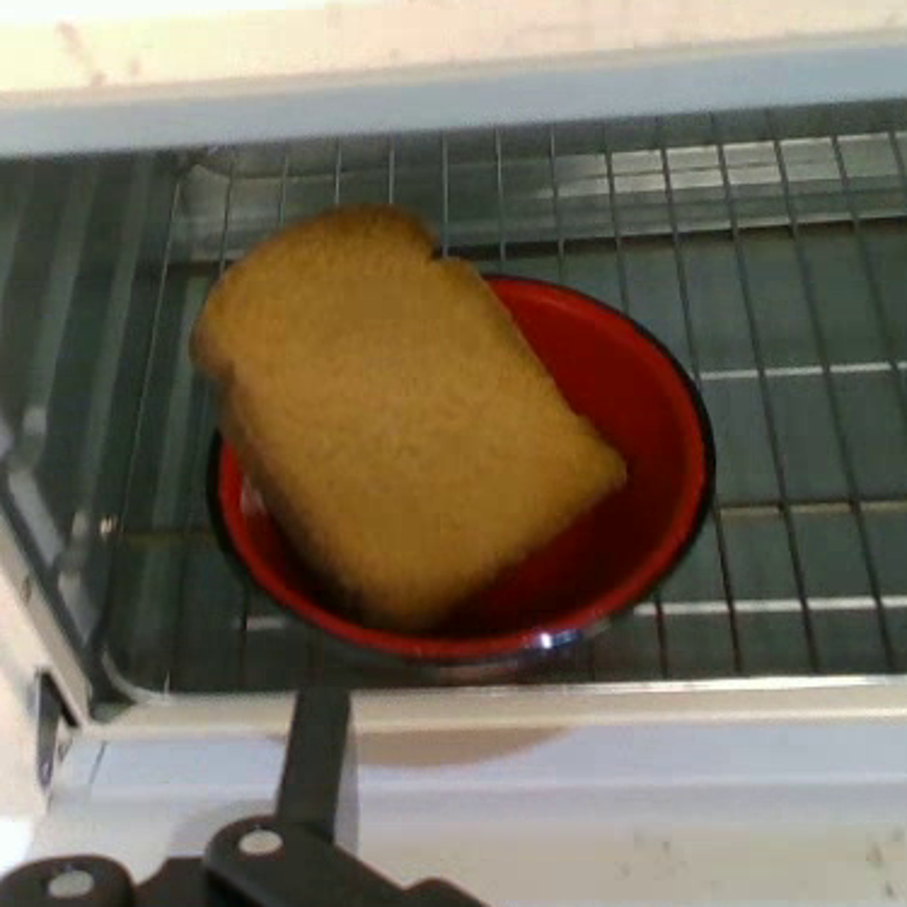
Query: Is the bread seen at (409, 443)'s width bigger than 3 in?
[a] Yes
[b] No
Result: [a]
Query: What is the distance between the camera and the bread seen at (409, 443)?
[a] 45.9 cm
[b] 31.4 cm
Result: [a]
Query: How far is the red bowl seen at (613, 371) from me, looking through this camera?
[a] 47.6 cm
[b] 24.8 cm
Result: [a]
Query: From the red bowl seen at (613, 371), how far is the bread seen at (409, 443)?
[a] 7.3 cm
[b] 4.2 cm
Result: [a]
